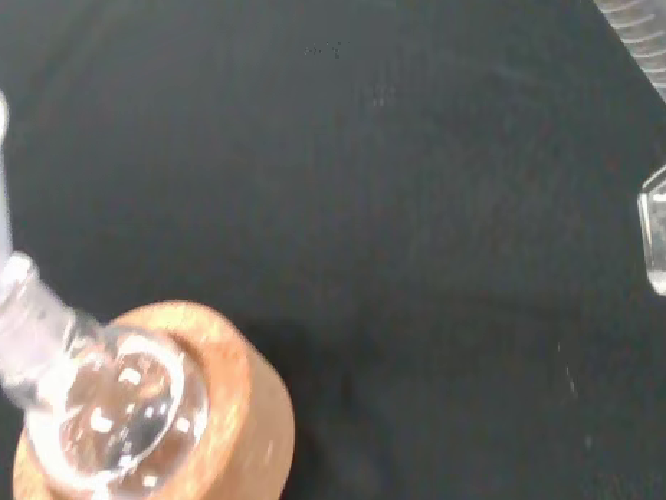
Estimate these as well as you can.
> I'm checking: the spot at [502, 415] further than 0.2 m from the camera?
Yes.
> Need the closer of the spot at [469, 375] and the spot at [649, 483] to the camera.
The spot at [649, 483].
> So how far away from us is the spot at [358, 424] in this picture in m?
0.257 m.
